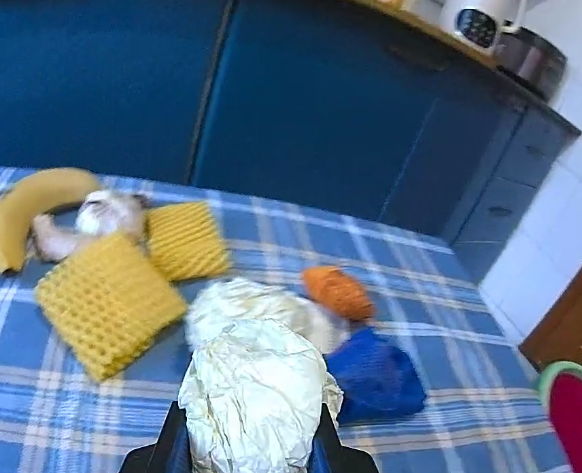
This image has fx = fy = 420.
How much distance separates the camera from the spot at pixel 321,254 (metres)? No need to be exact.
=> 0.40 m
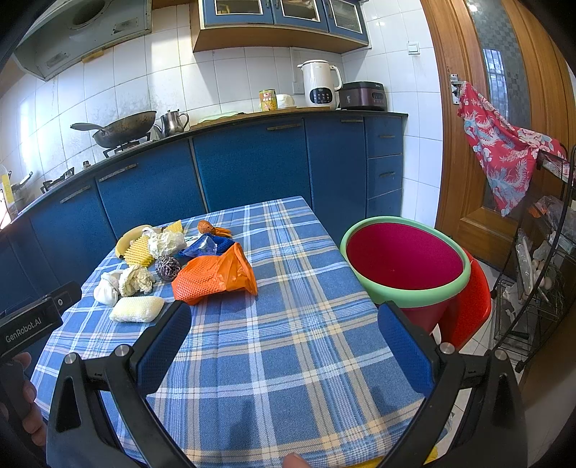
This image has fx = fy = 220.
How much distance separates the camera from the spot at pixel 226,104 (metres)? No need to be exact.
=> 1.09 m
